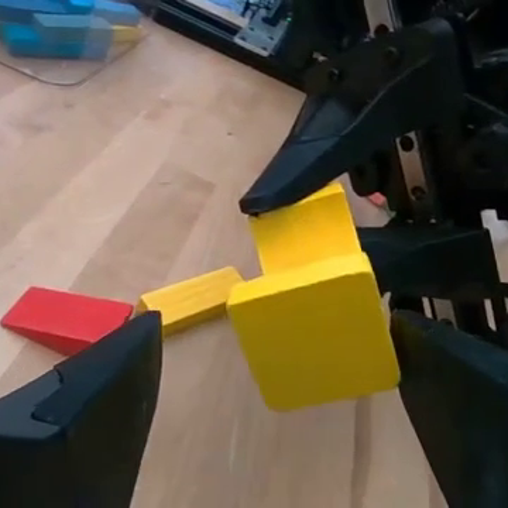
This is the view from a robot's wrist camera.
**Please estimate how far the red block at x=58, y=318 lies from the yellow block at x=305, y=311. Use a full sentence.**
The segment joining the red block at x=58, y=318 and the yellow block at x=305, y=311 has a length of 17.9 cm.

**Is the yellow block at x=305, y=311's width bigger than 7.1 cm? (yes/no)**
No

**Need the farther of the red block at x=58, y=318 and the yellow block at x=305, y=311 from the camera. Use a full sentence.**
Given the red block at x=58, y=318 and the yellow block at x=305, y=311, the farther one from the lens is the red block.

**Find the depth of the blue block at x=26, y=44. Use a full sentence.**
Seen from the camera, the blue block at x=26, y=44 lies at a depth of 41.6 cm.

